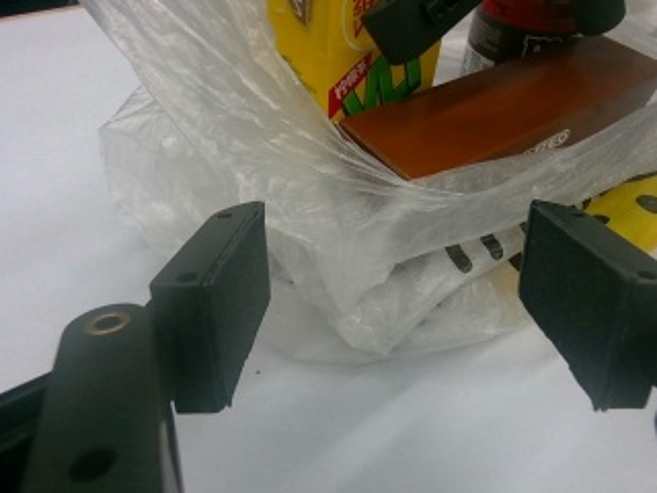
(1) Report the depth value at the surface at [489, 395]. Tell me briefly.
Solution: Roughly 161 mm from the viewpoint.
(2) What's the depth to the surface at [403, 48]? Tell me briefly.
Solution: The camera is 157 mm from the surface at [403, 48].
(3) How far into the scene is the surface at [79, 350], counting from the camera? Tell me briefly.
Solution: It's about 68 mm away.
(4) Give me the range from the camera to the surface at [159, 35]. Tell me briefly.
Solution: Looks like 118 mm.
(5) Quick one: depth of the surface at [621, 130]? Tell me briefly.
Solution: It's 170 mm away.
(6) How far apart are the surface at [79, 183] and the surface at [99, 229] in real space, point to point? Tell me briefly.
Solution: I'd say 38 mm.
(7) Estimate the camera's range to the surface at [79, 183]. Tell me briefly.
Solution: It's about 241 mm away.
